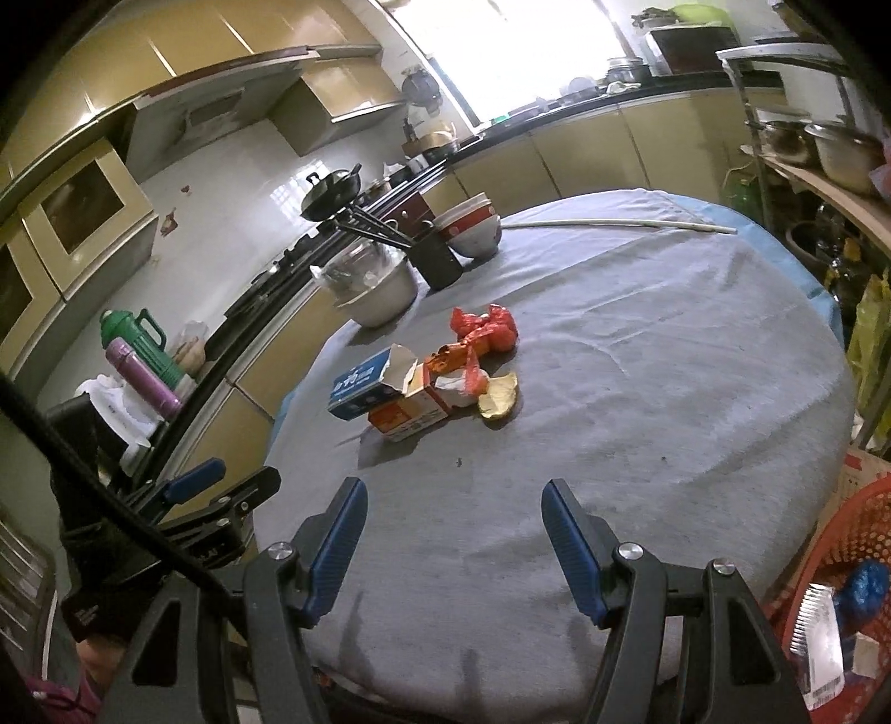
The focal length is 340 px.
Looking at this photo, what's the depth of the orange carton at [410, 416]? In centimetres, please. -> 35.8 cm.
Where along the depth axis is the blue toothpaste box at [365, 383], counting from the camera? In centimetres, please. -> 32.6 cm.
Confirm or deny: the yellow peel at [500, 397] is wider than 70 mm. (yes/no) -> No.
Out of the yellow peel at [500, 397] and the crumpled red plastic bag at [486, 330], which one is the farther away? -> The crumpled red plastic bag.
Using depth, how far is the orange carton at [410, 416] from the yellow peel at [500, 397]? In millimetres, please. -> 101 mm.
